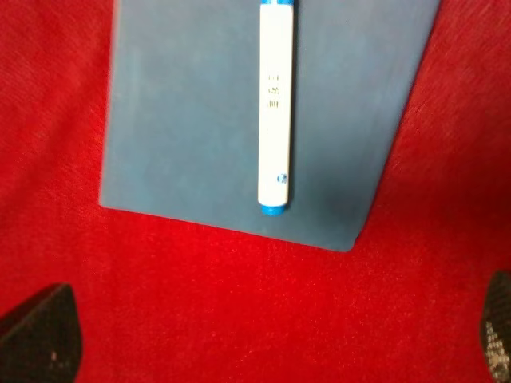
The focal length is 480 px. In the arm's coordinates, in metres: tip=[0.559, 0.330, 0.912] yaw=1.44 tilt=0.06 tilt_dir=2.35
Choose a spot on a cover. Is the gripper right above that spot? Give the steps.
Cover: at (176, 119)
Where the gripper would land: (254, 153)
Error right in the picture ≈ -0.042 m
Error up in the picture ≈ 0.020 m
Picture right, in the arm's axes = (cos(yaw), sin(yaw)) = (cos(1.44), sin(1.44)) = (0.130, 0.991)
Picture up, in the arm's axes = (-sin(yaw), cos(yaw)) = (-0.991, 0.130)
Move = error right × picture right + error up × picture up = -0.042 × (0.130, 0.991) + 0.020 × (-0.991, 0.130) = (-0.025, -0.039) m
New position = tip + move = (0.559, 0.330) + (-0.025, -0.039) = (0.534, 0.291) m
Length of the move = √((-0.025)² + (-0.039)²) = 0.046 m
Lined up (within 0.02 m)? 0.046 ≥ 0.02, so no
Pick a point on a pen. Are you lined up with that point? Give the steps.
Pen: at (276, 111)
Where the gripper would land: (254, 153)
Error right in the picture ≈ 0.011 m
Error up in the picture ≈ 0.026 m
Picture right, in the arm's axes = (cos(yaw), sin(yaw)) = (cos(1.44), sin(1.44)) = (0.130, 0.991)
Picture up, in the arm's axes = (-sin(yaw), cos(yaw)) = (-0.991, 0.130)
Move = error right × picture right + error up × picture up = 0.011 × (0.130, 0.991) + 0.026 × (-0.991, 0.130) = (-0.024, 0.014) m
New position = tip + move = (0.559, 0.330) + (-0.024, 0.014) = (0.535, 0.344) m
Length of the move = √((-0.024)² + 0.014²) = 0.028 m
Lined up (within 0.02 m)? 0.028 ≥ 0.02, so no
